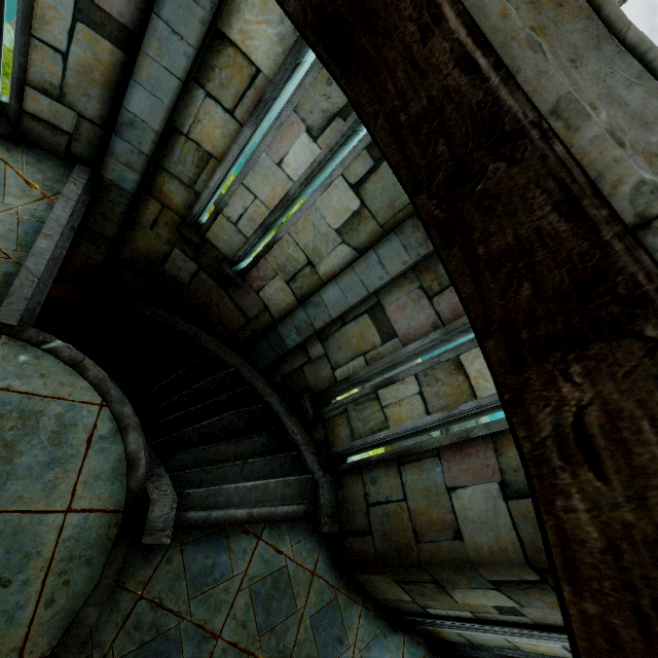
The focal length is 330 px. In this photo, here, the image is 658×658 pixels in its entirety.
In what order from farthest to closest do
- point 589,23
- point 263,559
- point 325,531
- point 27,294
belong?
point 325,531
point 263,559
point 27,294
point 589,23

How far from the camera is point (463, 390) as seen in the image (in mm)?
3766

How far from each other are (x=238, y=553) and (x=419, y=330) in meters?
3.43

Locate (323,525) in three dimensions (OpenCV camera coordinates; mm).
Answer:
(-77, 2674, 4469)

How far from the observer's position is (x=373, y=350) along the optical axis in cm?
466

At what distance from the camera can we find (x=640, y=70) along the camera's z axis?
818 mm

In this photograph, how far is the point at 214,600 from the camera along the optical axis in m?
3.46

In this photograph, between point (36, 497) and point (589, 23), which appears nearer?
point (589, 23)

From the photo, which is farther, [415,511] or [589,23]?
[415,511]

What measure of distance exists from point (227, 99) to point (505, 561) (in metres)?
5.83

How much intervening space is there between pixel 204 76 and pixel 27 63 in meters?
1.89

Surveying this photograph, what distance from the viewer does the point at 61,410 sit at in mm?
3328

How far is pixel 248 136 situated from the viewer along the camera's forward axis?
426cm

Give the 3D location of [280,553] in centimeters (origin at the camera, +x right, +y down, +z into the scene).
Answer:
(-61, 283, 414)

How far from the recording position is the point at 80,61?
3.70m

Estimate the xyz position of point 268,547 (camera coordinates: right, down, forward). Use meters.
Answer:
(-0.75, 2.71, 4.08)

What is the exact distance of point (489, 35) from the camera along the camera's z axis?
0.92m

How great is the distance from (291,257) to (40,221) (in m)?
3.13

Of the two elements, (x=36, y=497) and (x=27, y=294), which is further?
(x=27, y=294)

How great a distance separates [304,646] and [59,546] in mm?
2919

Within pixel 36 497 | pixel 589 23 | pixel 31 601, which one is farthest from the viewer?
pixel 36 497

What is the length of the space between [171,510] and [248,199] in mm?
4050

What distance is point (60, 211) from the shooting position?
164 inches
